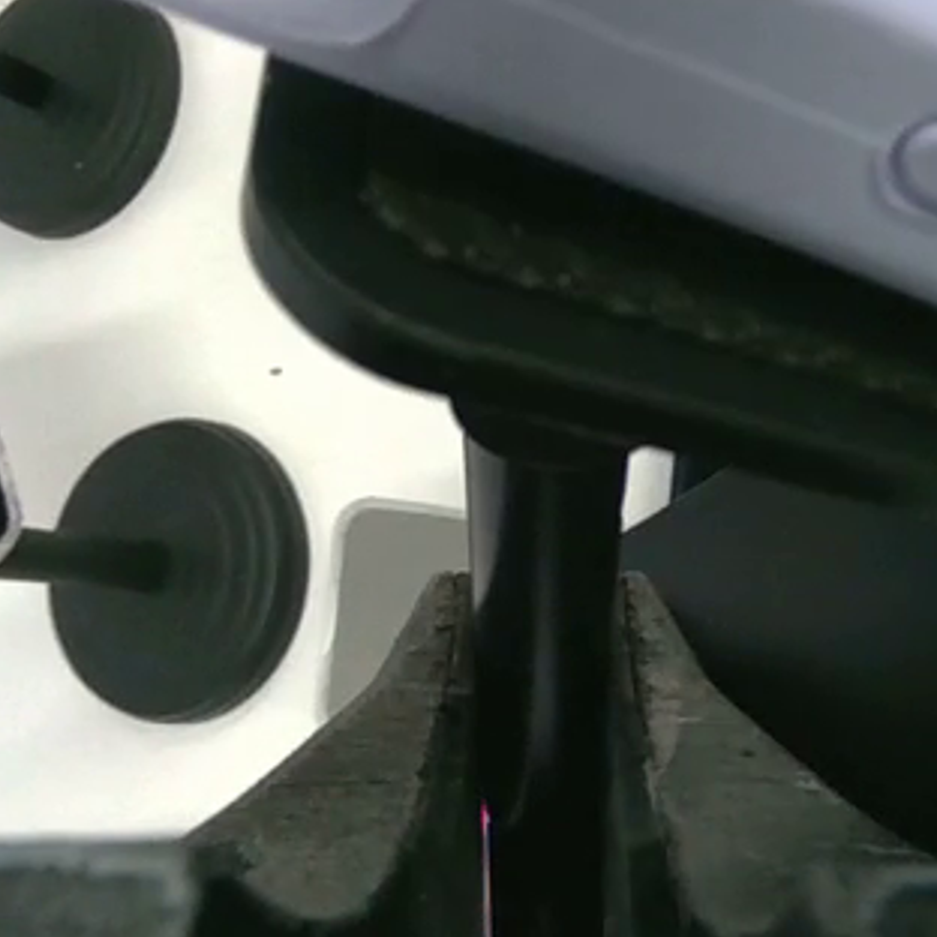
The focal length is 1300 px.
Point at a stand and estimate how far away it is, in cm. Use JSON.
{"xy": [169, 560], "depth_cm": 47.1}
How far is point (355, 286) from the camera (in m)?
0.071
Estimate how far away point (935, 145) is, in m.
0.067
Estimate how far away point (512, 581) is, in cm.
10.1
